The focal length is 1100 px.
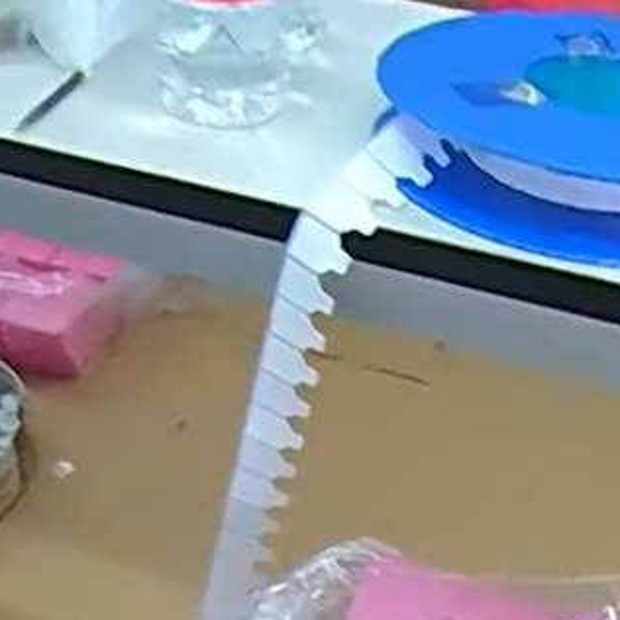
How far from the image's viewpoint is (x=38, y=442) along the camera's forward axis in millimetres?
1053

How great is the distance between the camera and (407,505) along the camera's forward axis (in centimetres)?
125.7

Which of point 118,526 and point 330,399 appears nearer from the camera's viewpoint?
point 118,526

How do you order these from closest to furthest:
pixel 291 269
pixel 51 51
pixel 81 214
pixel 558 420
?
pixel 291 269 < pixel 81 214 < pixel 51 51 < pixel 558 420

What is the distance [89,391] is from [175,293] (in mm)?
140

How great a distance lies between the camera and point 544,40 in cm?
54.9

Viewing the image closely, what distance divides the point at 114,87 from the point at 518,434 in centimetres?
75.3

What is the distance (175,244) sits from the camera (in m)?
0.52

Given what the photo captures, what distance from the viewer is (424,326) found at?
1.13 m

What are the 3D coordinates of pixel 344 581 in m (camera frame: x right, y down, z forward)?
(0.028, 0.224, 0.888)

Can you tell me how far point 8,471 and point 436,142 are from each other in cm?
66.8

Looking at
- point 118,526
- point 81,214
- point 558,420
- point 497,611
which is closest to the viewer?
point 81,214

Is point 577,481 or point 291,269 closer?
point 291,269

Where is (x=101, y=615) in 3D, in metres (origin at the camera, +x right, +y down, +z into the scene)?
(-0.195, 0.284, 1.014)

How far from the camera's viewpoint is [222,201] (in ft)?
1.58

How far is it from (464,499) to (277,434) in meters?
0.76

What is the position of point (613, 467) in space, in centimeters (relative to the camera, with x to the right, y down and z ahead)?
(32.3, 16.8, 114.7)

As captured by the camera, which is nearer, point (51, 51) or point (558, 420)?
point (51, 51)

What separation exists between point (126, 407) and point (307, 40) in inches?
22.60

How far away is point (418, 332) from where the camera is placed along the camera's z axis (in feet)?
3.70

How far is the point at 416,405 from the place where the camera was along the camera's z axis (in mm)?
1178

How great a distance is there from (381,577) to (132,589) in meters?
0.27

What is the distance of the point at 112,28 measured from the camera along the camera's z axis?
1.855 feet
